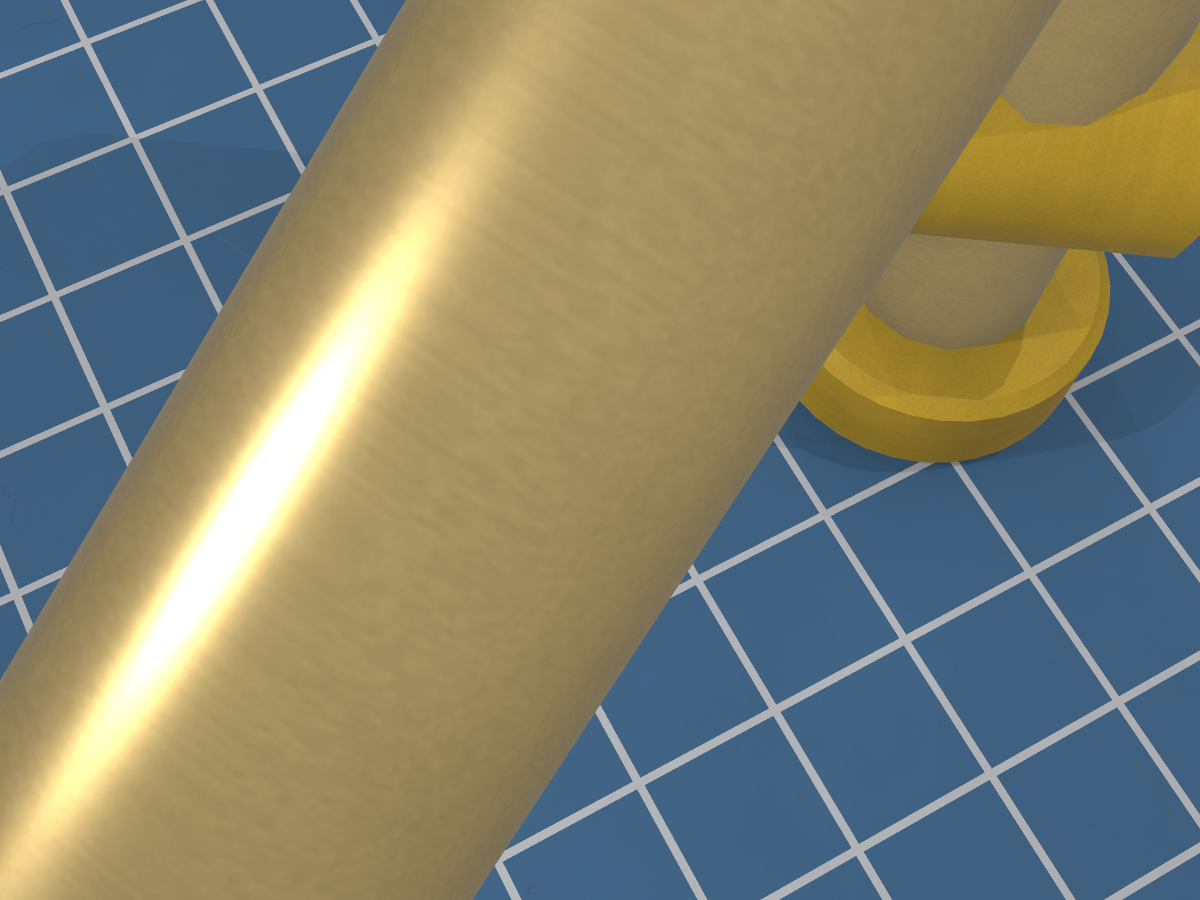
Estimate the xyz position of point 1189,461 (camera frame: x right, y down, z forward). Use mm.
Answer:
(166, 3, 440)

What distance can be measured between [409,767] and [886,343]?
11.57 inches

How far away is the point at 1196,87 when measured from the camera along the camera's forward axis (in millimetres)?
320

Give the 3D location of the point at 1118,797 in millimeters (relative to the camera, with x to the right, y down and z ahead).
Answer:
(133, 89, 401)

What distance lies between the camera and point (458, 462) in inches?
5.26

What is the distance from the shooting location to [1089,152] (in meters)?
0.33

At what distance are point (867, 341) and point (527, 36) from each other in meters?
0.29

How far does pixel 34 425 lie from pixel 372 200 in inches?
12.94

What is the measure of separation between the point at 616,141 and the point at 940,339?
29.3cm

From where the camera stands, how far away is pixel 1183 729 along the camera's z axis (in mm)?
409

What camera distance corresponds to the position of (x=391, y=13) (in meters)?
0.50

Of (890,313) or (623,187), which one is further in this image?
(890,313)

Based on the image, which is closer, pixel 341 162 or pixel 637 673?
pixel 341 162

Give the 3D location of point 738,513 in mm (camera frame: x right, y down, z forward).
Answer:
(38, 17, 430)

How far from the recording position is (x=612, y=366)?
0.438 ft

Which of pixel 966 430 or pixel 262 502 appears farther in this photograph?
pixel 966 430

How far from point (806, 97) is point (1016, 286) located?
269 millimetres

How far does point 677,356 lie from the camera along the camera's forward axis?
0.14m

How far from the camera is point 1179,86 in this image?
32.0 centimetres

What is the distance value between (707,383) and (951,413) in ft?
0.93

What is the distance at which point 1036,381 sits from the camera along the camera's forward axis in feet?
1.34
